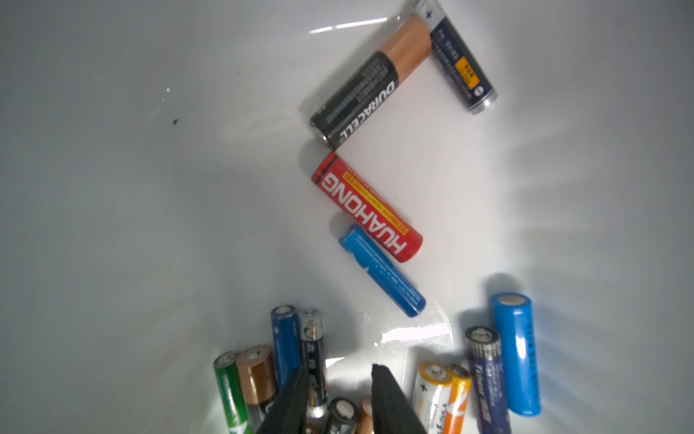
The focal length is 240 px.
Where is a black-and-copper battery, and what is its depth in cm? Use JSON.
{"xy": [254, 362], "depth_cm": 9.9}
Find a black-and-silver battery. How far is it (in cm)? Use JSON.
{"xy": [454, 56], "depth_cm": 8.5}
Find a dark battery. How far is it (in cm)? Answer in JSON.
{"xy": [483, 339], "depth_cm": 10.2}
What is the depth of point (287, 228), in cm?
9.8
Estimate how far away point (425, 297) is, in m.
0.106
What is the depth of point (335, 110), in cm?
8.3
